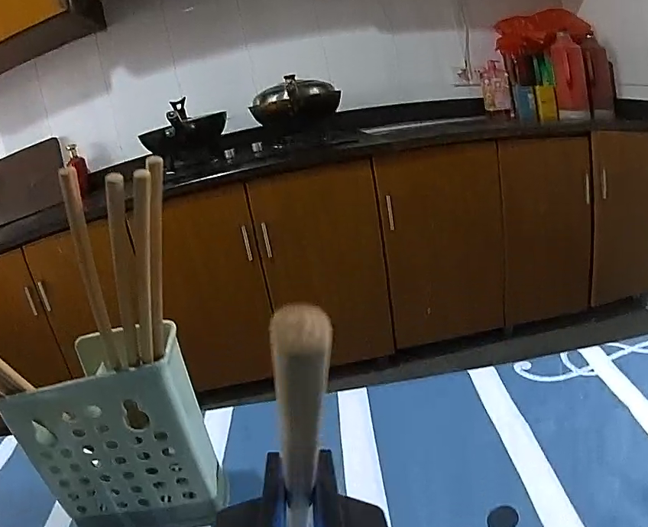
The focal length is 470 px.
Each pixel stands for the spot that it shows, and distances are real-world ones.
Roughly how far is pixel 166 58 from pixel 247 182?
2.681 ft

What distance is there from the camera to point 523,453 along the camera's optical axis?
1.051 feet

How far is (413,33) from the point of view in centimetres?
179.1

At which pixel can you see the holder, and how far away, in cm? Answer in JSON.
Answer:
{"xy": [118, 450], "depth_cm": 26.7}

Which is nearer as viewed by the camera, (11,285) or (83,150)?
(11,285)

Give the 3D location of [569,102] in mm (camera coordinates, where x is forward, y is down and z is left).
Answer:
(1577, -661, -942)

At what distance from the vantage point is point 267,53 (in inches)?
69.22

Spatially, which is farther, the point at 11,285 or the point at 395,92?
the point at 395,92

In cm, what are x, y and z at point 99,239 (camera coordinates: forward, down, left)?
(133.0, -9.4, 68.1)

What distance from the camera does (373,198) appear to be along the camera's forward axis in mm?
1408

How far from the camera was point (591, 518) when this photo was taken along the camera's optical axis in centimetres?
24.6

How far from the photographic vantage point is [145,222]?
196 millimetres

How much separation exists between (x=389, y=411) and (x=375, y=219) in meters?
1.069

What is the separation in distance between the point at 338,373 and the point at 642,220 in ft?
4.362

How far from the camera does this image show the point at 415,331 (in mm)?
1565

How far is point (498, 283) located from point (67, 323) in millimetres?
1464

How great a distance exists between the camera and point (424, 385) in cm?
42.9

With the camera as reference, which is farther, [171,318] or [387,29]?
[387,29]
